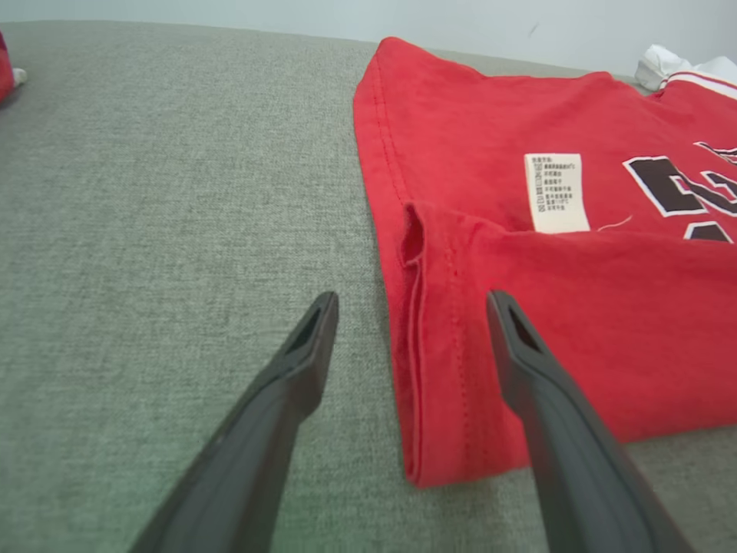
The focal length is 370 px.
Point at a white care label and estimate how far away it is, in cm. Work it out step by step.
Position in the image: (552, 167)
Opposite edges: (552, 154), (561, 231)
Size in the image = √((561 - 552)² + (231 - 154)²) = 78 px
Physical size ≈ 2.9 cm
Depth = focal length × physical size / size in the image = 370 × 2.9 / 78 = 13.8 cm
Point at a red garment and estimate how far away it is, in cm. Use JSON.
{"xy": [705, 332], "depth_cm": 13.3}
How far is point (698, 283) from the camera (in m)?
0.142
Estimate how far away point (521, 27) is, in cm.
47.3
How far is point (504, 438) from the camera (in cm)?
10.7
